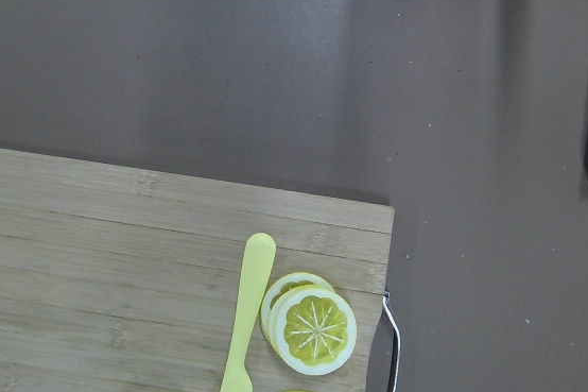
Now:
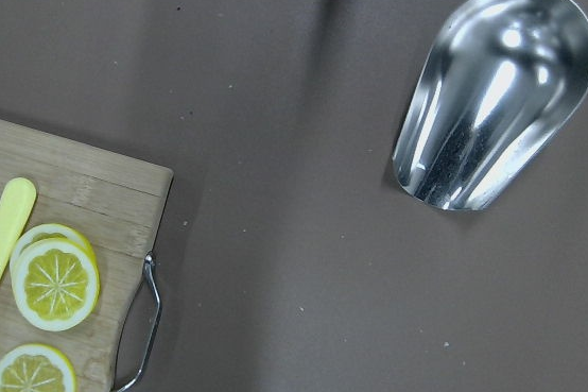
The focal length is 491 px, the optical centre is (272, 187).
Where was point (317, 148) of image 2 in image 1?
[518, 171]
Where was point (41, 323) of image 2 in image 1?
[307, 369]
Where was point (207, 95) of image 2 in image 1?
[409, 135]
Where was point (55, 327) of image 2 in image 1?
[320, 371]
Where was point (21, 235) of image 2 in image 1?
[268, 287]
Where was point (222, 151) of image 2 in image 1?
[431, 185]
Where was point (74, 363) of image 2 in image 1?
out of view
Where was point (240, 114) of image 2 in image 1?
[442, 149]
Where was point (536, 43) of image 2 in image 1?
out of view
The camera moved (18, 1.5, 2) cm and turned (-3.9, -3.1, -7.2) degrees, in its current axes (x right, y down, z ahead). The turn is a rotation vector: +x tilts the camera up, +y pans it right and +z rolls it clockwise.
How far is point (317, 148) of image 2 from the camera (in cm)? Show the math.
Match in image 1: (518, 171)
Lens distortion: small
Corrected for the turn = (518, 171) rotated by (3.9, 3.1, 7.2) degrees = (555, 170)
Parallax in x = 555 - 317 = 238 px
Pixels from centre = 555 - 272 = 283 px
Depth = (focal length * move right - pixels from centre * move ahead) / parallax = (491 * 18 - 283 * 2) / 238 = (8838 - 566) / 238 = 8272 / 238 = 34.8 cm
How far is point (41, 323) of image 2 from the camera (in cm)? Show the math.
Match in image 1: (307, 369)
Lens distortion: small
Corrected for the turn = (307, 369) rotated by (3.9, 3.1, 7.2) degrees = (312, 337)
Parallax in x = 312 - 41 = 271 px
Pixels from centre = 312 - 272 = 40 px
Depth = (focal length * move right - pixels from centre * move ahead) / parallax = (491 * 18 - 40 * 2) / 271 = (8838 - 80) / 271 = 8758 / 271 = 32.3 cm
